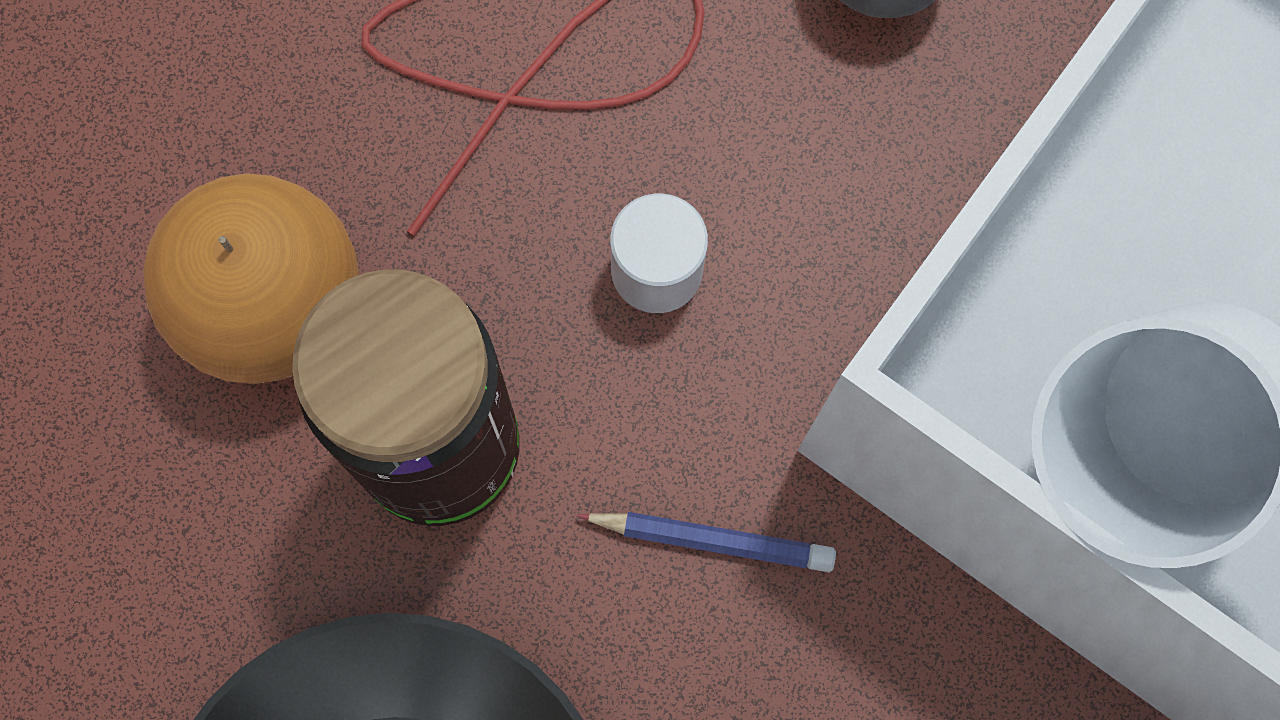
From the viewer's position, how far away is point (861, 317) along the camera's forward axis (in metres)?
0.596

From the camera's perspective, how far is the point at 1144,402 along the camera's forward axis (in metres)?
0.532

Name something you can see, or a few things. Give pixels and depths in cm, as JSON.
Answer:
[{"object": "jar", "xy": [408, 396], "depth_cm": 45.0}]

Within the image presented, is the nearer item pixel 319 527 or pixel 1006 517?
pixel 1006 517

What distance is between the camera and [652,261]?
56.1 centimetres

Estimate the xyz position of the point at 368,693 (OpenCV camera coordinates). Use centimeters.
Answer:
(-9.6, 11.7, 55.1)

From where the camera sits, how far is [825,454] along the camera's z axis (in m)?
0.561

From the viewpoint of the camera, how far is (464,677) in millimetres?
547

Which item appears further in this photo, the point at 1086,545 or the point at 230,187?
the point at 230,187

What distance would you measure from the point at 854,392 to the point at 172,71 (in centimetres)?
31.3

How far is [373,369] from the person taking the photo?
0.451 meters

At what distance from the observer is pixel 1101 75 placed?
619 mm

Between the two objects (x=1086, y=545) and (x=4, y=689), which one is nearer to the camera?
(x=1086, y=545)

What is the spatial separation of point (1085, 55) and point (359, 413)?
0.825 ft

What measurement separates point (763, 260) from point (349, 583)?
197 millimetres

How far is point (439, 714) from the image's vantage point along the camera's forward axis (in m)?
0.553

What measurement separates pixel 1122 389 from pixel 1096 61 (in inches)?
4.50

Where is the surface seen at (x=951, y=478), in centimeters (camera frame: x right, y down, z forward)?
(9.6, 3.7, 48.4)
